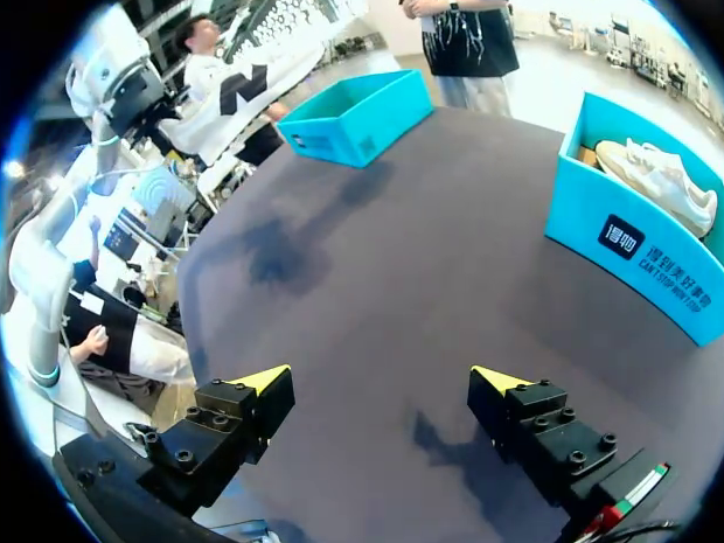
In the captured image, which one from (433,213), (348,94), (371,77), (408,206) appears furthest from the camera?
(348,94)

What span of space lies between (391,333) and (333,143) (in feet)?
1.481

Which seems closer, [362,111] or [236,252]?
[362,111]

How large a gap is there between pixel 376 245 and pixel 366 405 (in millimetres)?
247

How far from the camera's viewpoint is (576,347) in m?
0.197

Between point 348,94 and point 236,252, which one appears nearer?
point 236,252

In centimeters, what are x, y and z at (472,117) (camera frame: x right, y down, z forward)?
(27.1, -40.0, 49.2)

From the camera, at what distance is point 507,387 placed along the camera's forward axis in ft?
0.245

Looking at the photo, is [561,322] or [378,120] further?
[378,120]

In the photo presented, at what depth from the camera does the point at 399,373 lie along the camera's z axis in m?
0.285

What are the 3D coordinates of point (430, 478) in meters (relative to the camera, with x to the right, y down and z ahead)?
(0.073, 0.237, 0.200)

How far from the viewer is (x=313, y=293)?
16.11 inches

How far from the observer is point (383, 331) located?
0.323m

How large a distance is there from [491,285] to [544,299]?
0.251 feet

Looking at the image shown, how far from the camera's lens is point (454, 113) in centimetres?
52.9

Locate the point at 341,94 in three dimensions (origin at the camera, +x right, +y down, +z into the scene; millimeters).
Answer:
(-89, -648, 726)

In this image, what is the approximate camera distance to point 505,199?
34.1 centimetres

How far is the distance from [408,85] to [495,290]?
1.746 ft

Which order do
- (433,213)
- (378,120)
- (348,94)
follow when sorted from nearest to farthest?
(433,213) → (378,120) → (348,94)

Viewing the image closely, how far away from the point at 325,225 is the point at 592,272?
0.474 metres

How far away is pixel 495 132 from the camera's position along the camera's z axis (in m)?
0.431

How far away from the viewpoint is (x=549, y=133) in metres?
0.368

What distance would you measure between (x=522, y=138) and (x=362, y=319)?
1.639 feet
